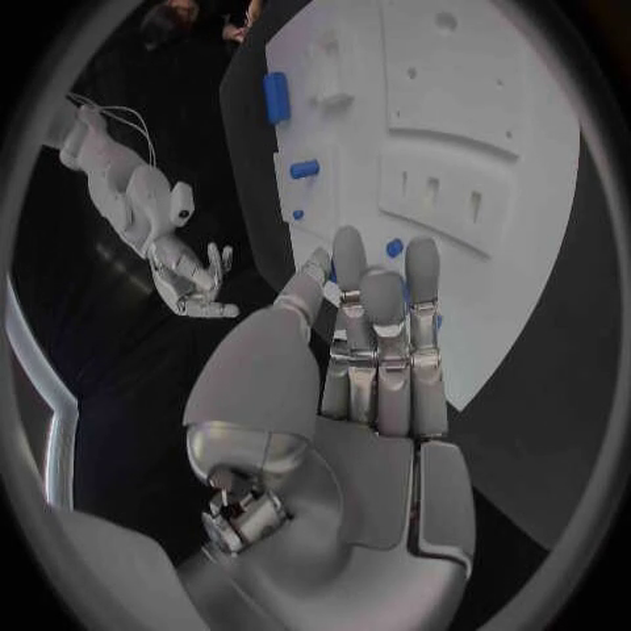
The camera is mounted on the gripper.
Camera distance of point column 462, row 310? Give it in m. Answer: Its depth is about 0.145 meters.
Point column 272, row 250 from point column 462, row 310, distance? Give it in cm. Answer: 45.4 centimeters or so.
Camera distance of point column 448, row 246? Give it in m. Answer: I'd estimate 0.132 meters.
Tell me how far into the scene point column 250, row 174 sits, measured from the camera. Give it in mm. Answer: Estimated at 387 millimeters.
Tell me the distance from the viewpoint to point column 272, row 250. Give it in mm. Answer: That's 480 millimeters.
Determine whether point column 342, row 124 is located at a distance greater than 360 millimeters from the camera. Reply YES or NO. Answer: NO
